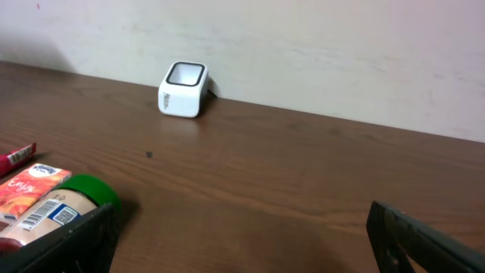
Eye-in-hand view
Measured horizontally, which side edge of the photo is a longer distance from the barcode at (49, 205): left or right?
right
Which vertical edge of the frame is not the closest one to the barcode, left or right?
right
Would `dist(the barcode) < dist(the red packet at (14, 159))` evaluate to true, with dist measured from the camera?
yes
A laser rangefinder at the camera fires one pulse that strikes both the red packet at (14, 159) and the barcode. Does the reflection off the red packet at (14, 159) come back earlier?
no
